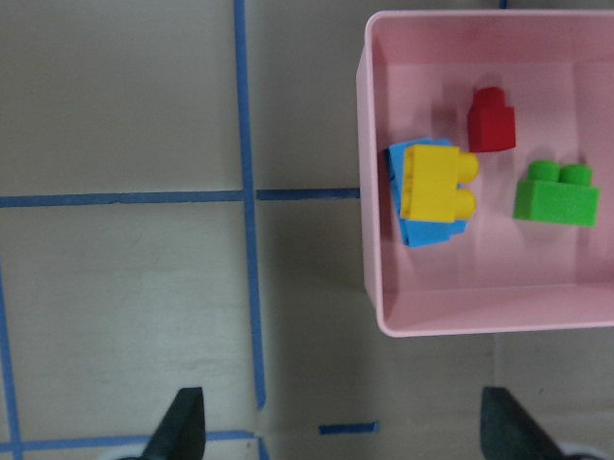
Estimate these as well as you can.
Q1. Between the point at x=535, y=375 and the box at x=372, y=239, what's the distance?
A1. Roughly 253 mm.

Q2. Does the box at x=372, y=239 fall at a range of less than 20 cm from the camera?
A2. No.

